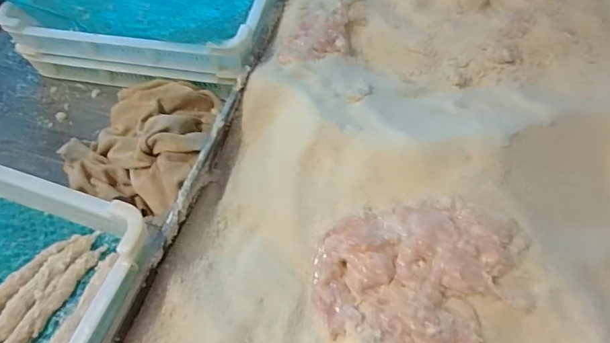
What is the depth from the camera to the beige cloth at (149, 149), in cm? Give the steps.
Edge pixels: (166, 80), (103, 199)
Actual size across the view ~ 18.3 cm
Apparent size = sqrt((166 - 103)**2 + (199 - 80)**2) = 135 px
Focal length ~ 470 px
Depth = focal length * actual size / apparent size = 470 * 18.3 / 135 = 63.7 cm
